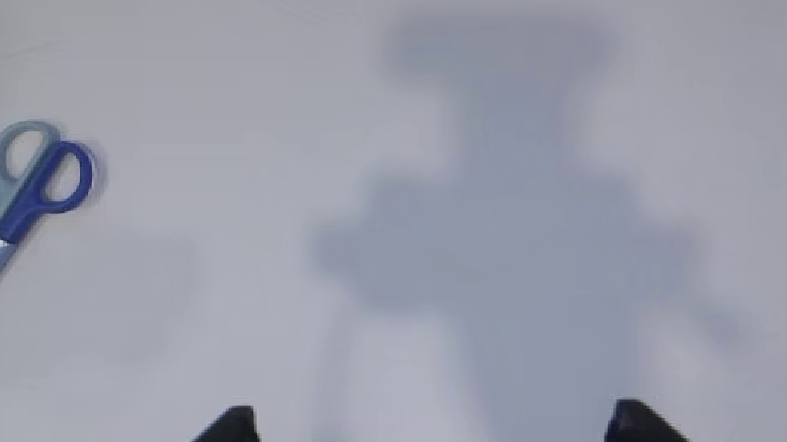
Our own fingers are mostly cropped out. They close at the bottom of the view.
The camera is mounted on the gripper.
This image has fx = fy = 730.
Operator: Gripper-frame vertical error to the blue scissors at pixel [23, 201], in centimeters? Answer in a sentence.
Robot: The up/down move of the end effector in its own frame that lines it up with the blue scissors at pixel [23, 201] is 3.9 cm down.
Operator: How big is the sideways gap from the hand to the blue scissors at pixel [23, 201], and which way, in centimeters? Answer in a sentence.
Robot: I need to move sideways to line up with the blue scissors at pixel [23, 201], and the move is 18.3 cm left.
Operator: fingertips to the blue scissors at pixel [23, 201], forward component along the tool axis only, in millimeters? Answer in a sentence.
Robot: Counting only the direction the gripper points, the blue scissors at pixel [23, 201] is ahead of the jaw tips by 230 mm.
